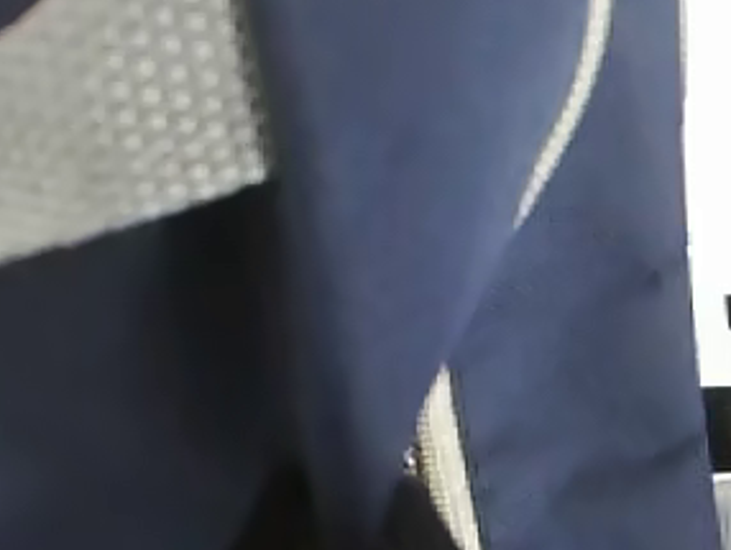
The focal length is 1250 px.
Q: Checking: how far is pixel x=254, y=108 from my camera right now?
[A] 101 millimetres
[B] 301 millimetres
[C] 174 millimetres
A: [A]
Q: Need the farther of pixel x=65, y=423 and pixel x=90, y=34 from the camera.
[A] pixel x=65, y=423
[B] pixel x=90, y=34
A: [A]
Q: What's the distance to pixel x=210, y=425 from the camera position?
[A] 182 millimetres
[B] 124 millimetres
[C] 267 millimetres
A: [B]
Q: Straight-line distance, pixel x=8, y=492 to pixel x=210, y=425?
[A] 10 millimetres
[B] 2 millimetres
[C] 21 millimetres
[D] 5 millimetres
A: [C]
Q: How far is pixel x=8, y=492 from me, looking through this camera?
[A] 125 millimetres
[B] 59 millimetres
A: [A]
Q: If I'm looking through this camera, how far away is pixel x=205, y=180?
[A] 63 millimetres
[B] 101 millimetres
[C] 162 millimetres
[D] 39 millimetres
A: [B]
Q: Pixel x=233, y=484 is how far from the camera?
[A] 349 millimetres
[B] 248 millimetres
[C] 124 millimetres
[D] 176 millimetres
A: [C]
